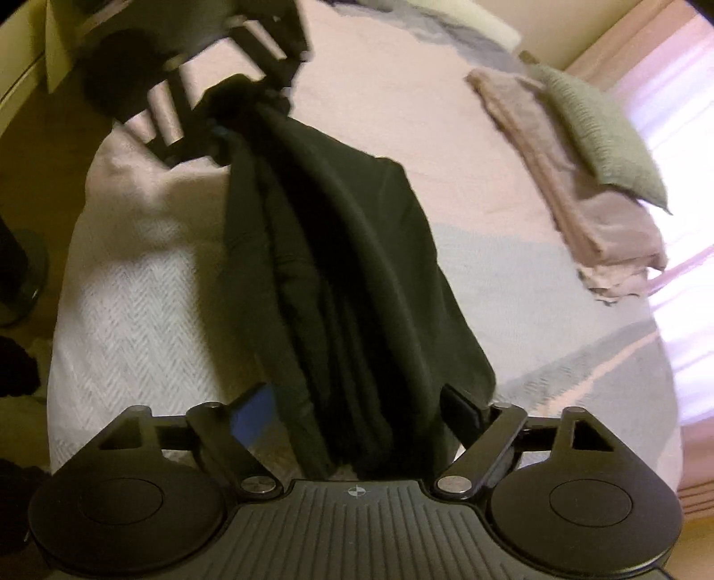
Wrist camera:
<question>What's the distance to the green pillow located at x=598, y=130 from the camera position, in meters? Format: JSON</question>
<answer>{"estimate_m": 0.533}</answer>
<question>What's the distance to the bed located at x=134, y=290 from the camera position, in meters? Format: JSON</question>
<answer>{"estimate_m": 0.225}</answer>
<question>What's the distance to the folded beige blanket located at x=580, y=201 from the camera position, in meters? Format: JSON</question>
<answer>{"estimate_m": 0.597}</answer>
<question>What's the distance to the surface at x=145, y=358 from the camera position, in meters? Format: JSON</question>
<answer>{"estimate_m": 0.207}</answer>
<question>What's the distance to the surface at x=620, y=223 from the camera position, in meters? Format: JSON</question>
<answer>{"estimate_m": 0.551}</answer>
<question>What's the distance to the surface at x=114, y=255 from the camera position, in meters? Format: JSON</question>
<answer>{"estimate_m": 0.227}</answer>
